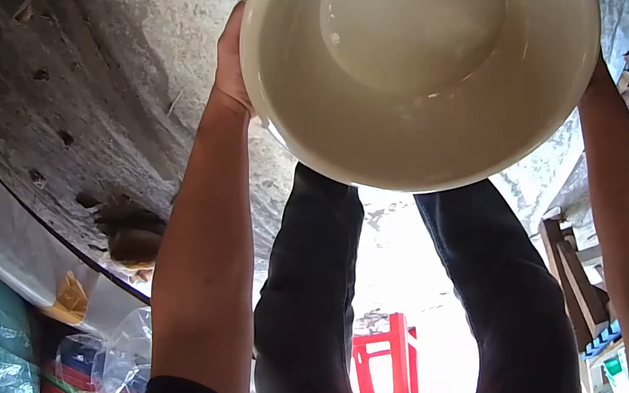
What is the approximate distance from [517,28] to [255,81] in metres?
0.27

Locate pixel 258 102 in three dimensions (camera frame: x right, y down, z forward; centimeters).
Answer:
(-5.3, -8.3, 32.7)

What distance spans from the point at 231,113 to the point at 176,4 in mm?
321

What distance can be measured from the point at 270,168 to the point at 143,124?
0.29m

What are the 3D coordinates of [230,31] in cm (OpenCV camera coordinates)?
(-8.3, -14.5, 30.8)

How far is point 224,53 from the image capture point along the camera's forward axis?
318mm

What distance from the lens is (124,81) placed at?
2.082 feet

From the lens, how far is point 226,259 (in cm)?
28.8

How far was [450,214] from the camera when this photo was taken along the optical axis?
50.2 cm

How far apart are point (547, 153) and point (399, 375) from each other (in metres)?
1.12

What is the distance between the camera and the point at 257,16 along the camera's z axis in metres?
0.26

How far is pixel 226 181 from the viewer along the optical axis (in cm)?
31.0

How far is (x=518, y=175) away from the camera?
76.1 centimetres

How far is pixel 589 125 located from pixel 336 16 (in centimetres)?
29.0

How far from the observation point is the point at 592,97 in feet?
0.91

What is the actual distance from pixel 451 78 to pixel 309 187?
270 millimetres

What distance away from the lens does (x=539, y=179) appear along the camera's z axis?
76.9cm

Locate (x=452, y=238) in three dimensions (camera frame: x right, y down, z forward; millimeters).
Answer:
(189, 61, 484)
